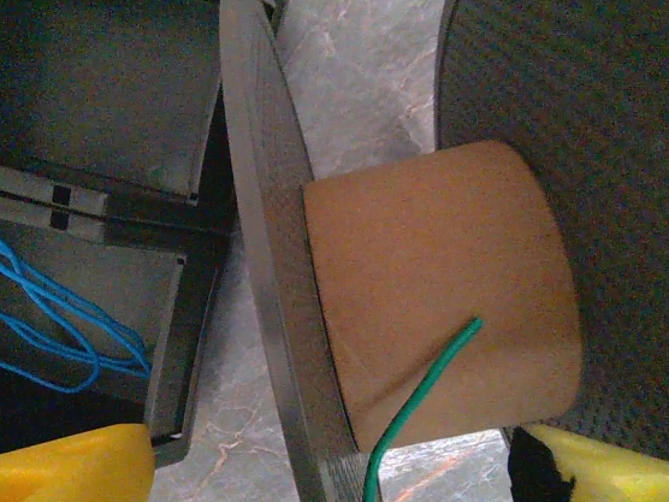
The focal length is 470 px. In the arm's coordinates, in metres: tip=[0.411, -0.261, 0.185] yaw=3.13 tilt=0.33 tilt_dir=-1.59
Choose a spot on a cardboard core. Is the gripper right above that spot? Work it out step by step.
Cardboard core: at (432, 241)
Going straight down, the gripper lands at: (323, 450)
Offset right in the picture ≈ 0.026 m
Offset up in the picture ≈ 0.040 m
Picture right, in the arm's axes = (cos(yaw), sin(yaw)) = (cos(3.13), sin(3.13)) = (-1.000, 0.012)
Picture up, in the arm's axes = (-sin(yaw), cos(yaw)) = (-0.012, -1.000)
Move = offset right * picture right + offset up * picture up = 0.026 * (-1.000, 0.012) + 0.040 * (-0.012, -1.000) = (-0.026, -0.040) m
New position = tip + move = (0.411, -0.261) + (-0.026, -0.040) = (0.385, -0.301) m
Distance to move = sqrt((-0.026)^2 + (-0.040)^2) = 0.048 m
Lined up (within 0.02 m)? 0.048 >= 0.02, so no
